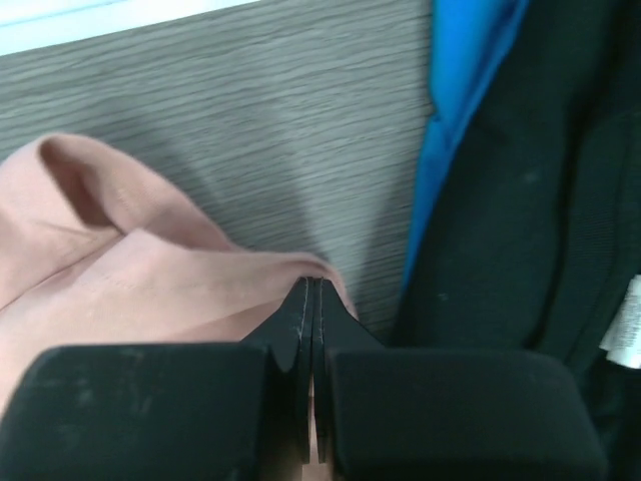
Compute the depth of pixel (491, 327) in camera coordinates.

13.0 cm.

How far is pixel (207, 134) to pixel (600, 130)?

13.4 cm.

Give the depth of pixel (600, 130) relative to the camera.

11.8 cm.

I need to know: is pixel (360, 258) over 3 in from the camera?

Yes.

